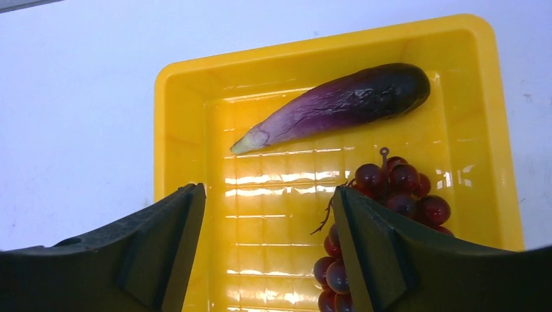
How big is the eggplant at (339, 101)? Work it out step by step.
True size: about 13.1 cm
Endpoints: (263, 120), (428, 81)
Apparent size = sqrt((428 - 263)^2 + (120 - 81)^2) = 170 px
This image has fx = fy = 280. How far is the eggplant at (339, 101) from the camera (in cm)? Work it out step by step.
Distance = focal length * true size / apparent size = 280 * 13.1 / 170 = 21.6 cm
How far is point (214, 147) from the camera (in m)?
0.282
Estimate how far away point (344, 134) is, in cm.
25.1
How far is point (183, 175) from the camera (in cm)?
24.4
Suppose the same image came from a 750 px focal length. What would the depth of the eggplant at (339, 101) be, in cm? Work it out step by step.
Distance = focal length * true size / apparent size = 750 * 13.1 / 170 = 57.8 cm
